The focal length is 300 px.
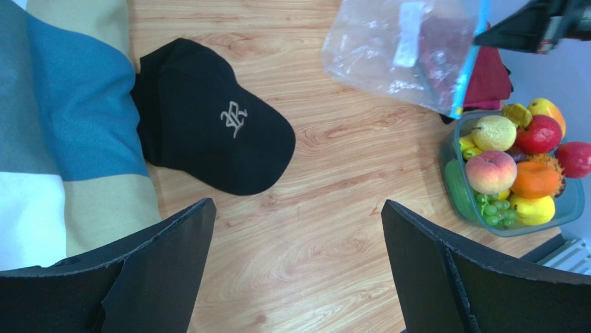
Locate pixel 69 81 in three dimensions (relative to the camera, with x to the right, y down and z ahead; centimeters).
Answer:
(-22.9, -8.8, 29.6)

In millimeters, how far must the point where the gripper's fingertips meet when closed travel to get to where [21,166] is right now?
224

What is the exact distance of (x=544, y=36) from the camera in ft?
1.373

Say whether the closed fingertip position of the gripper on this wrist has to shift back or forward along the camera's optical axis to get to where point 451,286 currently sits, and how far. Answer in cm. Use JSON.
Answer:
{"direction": "back", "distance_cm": 6.7}

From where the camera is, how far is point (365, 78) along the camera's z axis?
613 millimetres

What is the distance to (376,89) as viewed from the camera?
61.6 cm

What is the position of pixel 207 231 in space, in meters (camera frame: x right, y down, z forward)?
(-0.043, 0.029, 0.139)

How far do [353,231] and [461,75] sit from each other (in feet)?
1.046

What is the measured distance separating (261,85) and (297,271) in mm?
316

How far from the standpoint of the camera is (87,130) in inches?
11.62

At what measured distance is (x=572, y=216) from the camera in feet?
2.075

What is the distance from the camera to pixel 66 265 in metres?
0.068

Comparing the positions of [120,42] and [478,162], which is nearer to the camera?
[120,42]

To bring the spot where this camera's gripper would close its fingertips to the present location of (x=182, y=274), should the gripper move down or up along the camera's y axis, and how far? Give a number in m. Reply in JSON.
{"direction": "down", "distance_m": 0.019}

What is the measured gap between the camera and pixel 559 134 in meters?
0.577

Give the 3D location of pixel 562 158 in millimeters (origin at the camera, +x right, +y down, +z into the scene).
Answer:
(564, -24, 635)

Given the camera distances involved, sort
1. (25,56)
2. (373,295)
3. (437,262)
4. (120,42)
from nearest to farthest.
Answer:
1. (437,262)
2. (25,56)
3. (120,42)
4. (373,295)

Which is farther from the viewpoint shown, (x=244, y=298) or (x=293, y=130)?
(x=293, y=130)

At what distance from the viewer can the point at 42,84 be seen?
0.278m

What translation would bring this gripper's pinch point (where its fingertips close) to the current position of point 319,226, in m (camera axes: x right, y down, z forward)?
(0.034, 0.076, 0.348)

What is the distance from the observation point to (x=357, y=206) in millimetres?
533

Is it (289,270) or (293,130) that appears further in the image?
(293,130)

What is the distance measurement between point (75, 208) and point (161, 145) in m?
0.131

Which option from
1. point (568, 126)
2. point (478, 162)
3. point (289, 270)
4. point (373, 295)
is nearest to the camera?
point (289, 270)

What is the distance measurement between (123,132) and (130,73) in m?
0.087

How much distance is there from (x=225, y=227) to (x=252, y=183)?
0.250ft

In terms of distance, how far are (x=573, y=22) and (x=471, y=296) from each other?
51.6 cm
